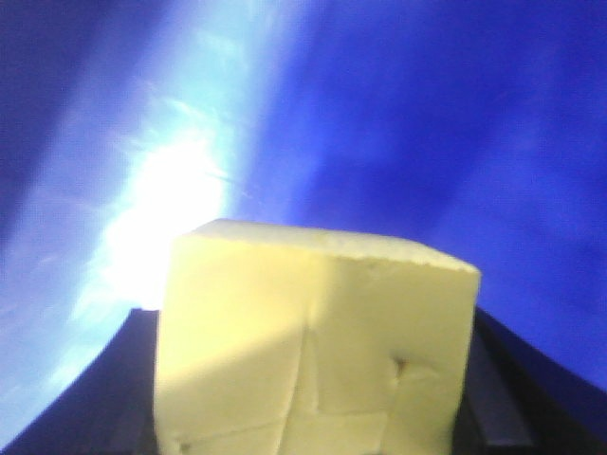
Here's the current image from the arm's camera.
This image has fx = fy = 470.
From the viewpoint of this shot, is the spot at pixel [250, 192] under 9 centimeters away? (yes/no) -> No
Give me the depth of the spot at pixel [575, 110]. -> About 23.2 centimeters
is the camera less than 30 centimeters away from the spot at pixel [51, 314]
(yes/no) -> Yes
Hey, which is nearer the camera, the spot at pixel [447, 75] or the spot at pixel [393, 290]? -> The spot at pixel [393, 290]
